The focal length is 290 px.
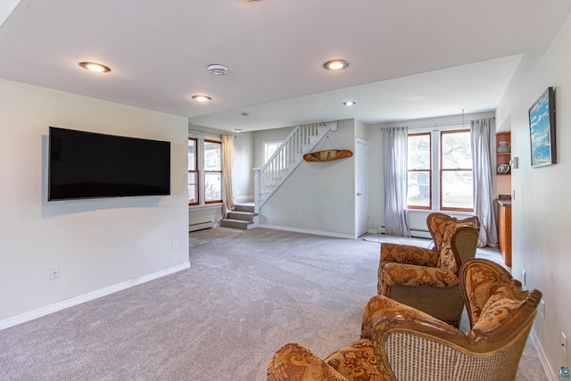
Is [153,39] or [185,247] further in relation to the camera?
[185,247]

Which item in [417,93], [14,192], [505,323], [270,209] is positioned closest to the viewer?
[505,323]

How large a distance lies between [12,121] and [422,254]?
3.82 meters

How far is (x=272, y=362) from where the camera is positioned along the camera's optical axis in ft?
3.56

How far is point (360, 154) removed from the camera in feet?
20.2

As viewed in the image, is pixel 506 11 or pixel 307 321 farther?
pixel 307 321

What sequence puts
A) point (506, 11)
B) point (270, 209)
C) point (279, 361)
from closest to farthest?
point (279, 361)
point (506, 11)
point (270, 209)

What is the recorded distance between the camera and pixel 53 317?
272 centimetres

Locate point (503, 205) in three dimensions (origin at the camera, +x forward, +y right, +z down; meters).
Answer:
(4.37, 3.23, 0.22)

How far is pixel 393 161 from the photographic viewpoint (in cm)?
607

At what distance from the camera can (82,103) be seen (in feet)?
9.94

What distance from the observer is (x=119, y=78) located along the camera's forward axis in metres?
2.52

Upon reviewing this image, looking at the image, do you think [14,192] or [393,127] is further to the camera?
[393,127]

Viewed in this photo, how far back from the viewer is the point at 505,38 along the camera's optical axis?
1.83 meters

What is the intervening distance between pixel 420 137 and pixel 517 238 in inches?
136

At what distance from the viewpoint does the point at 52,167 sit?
265cm

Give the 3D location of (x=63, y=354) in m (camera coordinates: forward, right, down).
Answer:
(2.14, -1.61, 1.19)

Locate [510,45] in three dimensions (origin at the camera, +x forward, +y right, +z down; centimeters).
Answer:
(194, 148, -95)

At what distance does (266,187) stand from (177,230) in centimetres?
351

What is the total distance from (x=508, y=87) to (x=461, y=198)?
2.65m

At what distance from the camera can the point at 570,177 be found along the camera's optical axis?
5.09ft

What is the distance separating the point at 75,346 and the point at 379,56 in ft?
10.2

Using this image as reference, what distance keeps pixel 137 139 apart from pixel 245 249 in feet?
8.52
